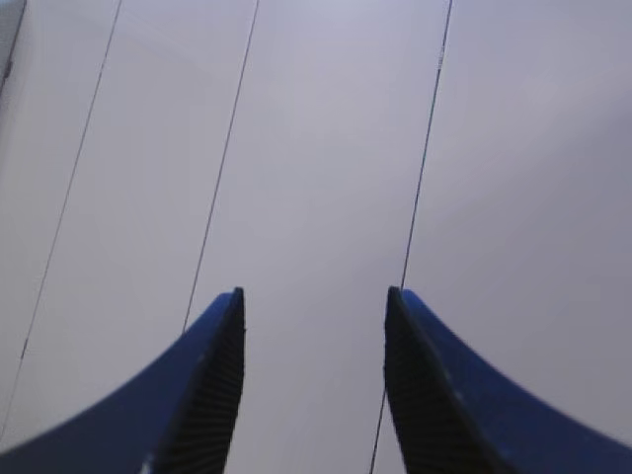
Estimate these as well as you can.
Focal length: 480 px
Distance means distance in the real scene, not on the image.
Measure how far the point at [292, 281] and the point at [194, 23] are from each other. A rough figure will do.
That's roughly 0.60 m.
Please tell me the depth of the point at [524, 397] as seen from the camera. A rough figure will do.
Around 0.07 m.
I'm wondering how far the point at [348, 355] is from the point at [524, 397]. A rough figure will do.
0.73 m
